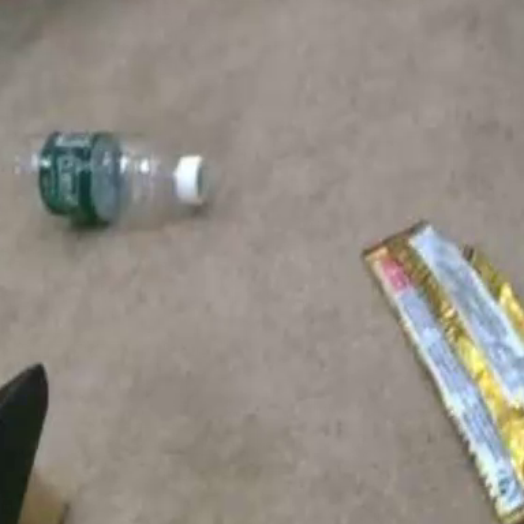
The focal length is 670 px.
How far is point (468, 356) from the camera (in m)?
0.390
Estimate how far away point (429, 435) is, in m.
0.377
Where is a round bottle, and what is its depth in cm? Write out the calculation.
Location: (112, 180)
Opposite edges: (34, 180), (206, 180)
Apparent span = 206 - 34 = 172 px
Real span ≈ 15.1 cm
Depth = focal length × real span / apparent span = 670 × 15.1 / 172 = 58.8 cm
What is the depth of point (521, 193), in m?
0.487
